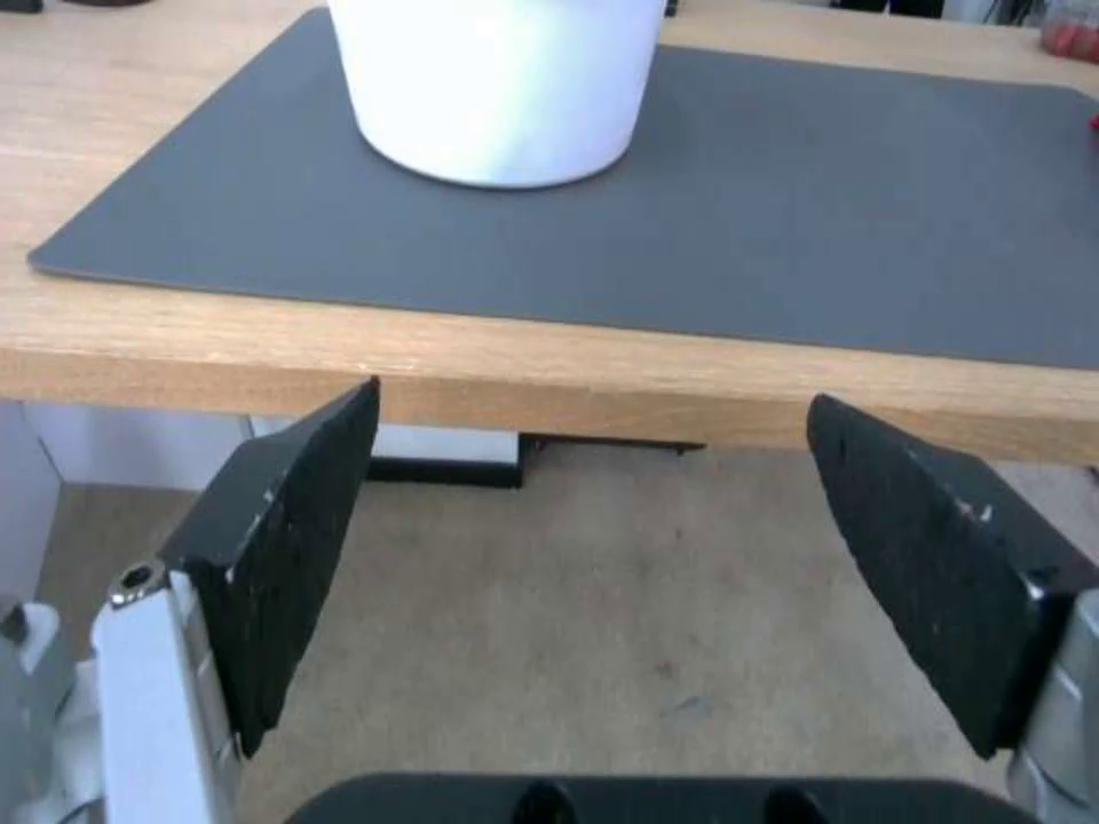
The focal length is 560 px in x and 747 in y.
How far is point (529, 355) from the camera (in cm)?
24.3
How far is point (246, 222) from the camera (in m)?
0.286
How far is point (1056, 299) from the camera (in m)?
0.303
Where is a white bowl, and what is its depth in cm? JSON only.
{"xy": [479, 93], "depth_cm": 28.7}
